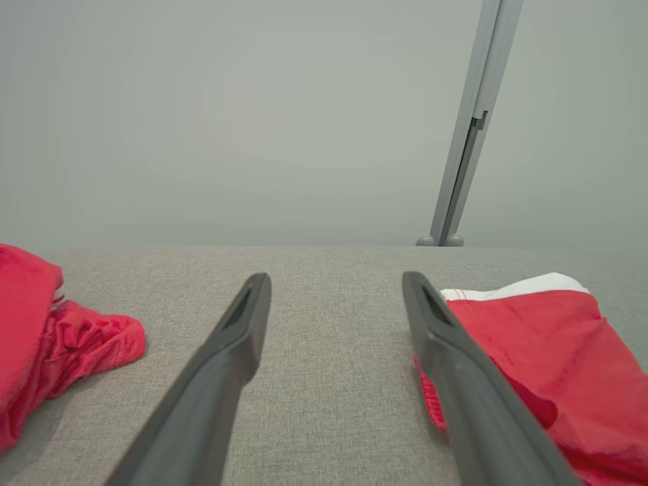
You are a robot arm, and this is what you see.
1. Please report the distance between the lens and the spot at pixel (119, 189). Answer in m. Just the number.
0.647
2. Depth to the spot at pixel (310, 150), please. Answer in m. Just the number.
0.626
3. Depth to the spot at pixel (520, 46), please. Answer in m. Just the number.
0.559
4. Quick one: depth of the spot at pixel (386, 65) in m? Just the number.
0.563
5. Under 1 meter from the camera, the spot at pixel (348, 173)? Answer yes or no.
Yes.
